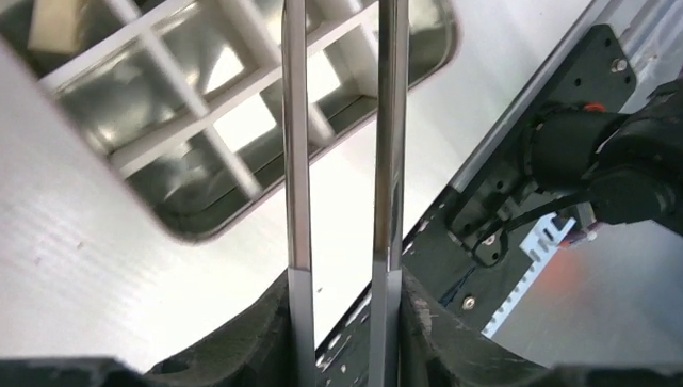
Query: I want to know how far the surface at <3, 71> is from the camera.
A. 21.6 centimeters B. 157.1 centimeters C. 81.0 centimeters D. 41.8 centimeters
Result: A.
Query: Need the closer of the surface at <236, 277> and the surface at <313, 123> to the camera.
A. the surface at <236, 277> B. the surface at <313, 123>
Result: B.
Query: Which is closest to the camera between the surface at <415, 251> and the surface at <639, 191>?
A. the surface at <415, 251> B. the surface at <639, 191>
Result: B.
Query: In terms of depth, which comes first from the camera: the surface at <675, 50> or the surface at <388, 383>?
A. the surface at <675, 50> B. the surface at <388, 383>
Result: B.
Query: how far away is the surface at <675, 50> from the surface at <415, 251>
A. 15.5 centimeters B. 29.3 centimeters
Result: B.
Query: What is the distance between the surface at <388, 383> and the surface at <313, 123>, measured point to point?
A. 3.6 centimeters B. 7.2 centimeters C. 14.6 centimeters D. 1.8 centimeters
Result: C.
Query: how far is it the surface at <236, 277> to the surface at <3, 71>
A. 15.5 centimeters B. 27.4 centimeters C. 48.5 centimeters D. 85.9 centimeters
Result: A.
